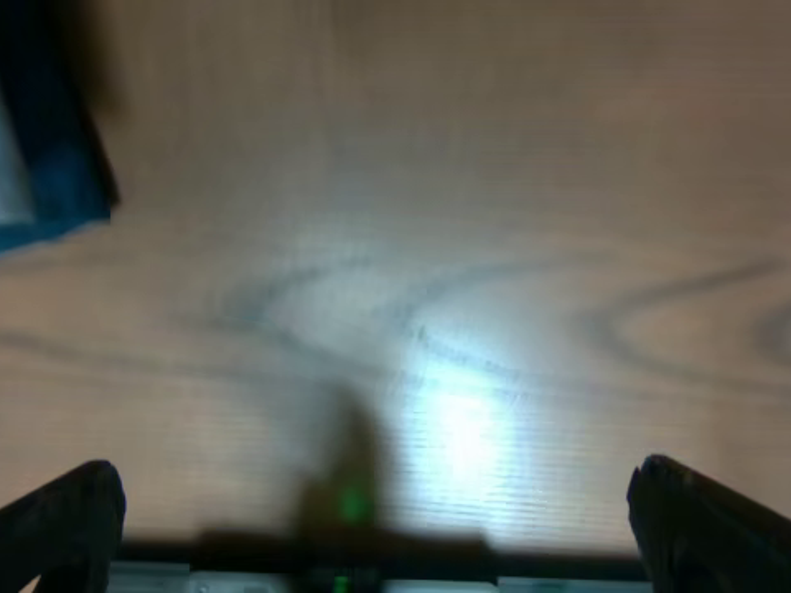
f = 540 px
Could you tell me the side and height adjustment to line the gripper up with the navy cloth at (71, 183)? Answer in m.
left by 0.152 m; up by 0.007 m

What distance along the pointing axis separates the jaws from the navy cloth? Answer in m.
around 0.191 m

